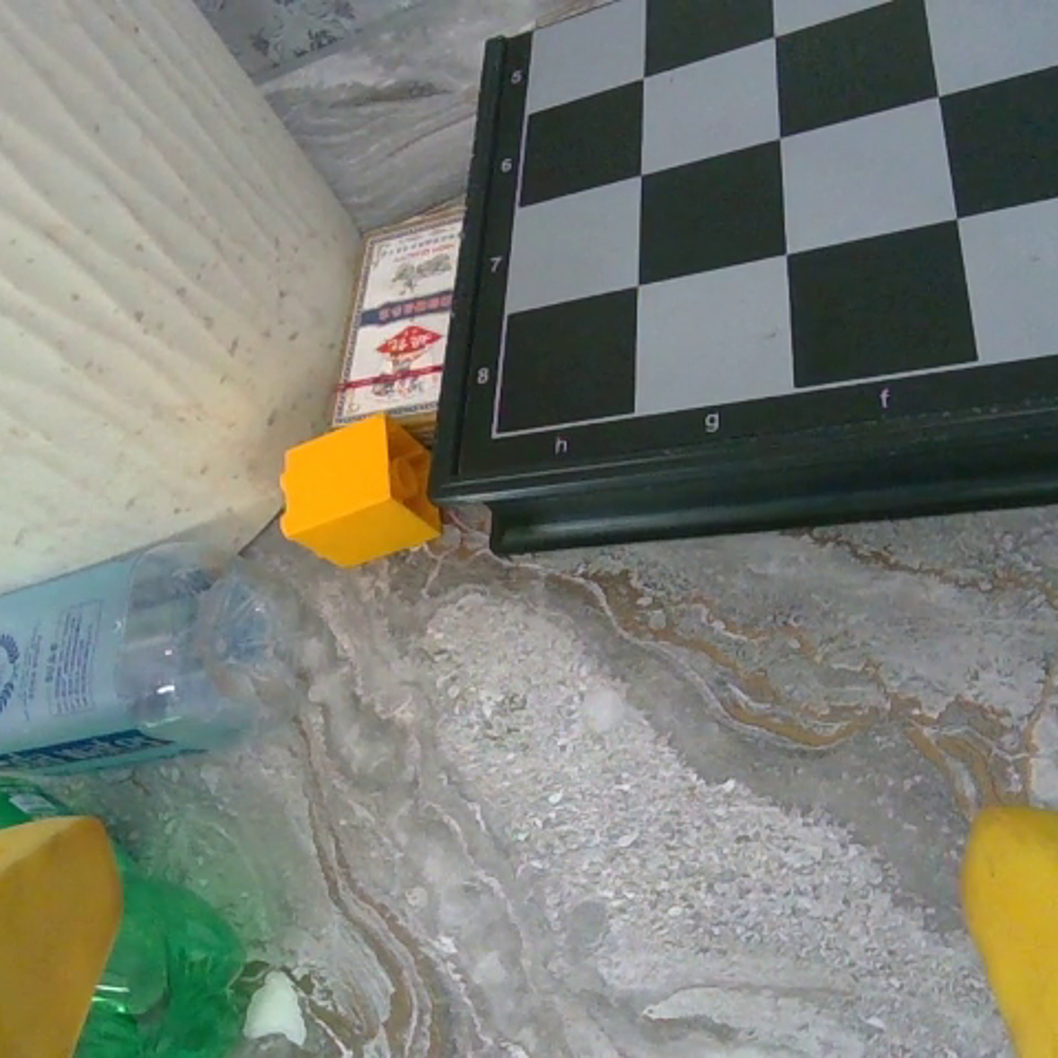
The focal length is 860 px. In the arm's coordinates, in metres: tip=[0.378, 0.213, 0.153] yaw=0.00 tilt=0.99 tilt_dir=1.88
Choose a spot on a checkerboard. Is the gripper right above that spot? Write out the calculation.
Checkerboard: at (781, 219)
Spot straight below the gripper: (782, 913)
Error right in the picture ~ 0.033 m
Error up in the picture ~ 0.162 m
Picture right, in the arm's axes = (cos(yaw), sin(yaw)) = (cos(0.00), sin(0.00)) = (1.000, 0.000)
Picture up, in the arm's axes = (-sin(yaw), cos(yaw)) = (0.000, 1.000)
Move = error right * picture right + error up * picture up = 0.033 * (1.000, 0.000) + 0.162 * (0.000, 1.000) = (0.033, 0.162) m
Target = tip + move = (0.378, 0.213) + (0.033, 0.162) = (0.411, 0.375) m
Length of the move = sqrt(0.033**2 + 0.162**2) = 0.165 m
Lined up (within 0.02 m)? 0.165 >= 0.02, so no
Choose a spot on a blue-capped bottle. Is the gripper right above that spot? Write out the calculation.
Blue-capped bottle: at (120, 662)
Spot straight below the gripper: (782, 913)
Error right in the picture ~ -0.160 m
Error up in the picture ~ 0.068 m
Picture right, in the arm's axes = (cos(yaw), sin(yaw)) = (cos(0.00), sin(0.00)) = (1.000, 0.000)
Picture up, in the arm's axes = (-sin(yaw), cos(yaw)) = (0.000, 1.000)
Move = error right * picture right + error up * picture up = -0.160 * (1.000, 0.000) + 0.068 * (0.000, 1.000) = (-0.160, 0.068) m
Target = tip + move = (0.378, 0.213) + (-0.160, 0.068) = (0.218, 0.281) m
Length of the move = sqrt((-0.160)**2 + 0.068**2) = 0.174 m
Lined up (within 0.02 m)? 0.174 >= 0.02, so no
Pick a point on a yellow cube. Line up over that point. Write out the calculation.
Yellow cube: at (360, 508)
Spot straight below the gripper: (782, 913)
Error right in the picture ~ -0.101 m
Error up in the picture ~ 0.115 m
Picture right, in the arm's axes = (cos(yaw), sin(yaw)) = (cos(0.00), sin(0.00)) = (1.000, 0.000)
Picture up, in the arm's axes = (-sin(yaw), cos(yaw)) = (0.000, 1.000)
Move = error right * picture right + error up * picture up = -0.101 * (1.000, 0.000) + 0.115 * (0.000, 1.000) = (-0.101, 0.115) m
Target = tip + move = (0.378, 0.213) + (-0.101, 0.115) = (0.277, 0.328) m
Length of the move = sqrt((-0.101)**2 + 0.115**2) = 0.153 m
Lined up already (within 0.02 m)? 0.153 >= 0.02, so no
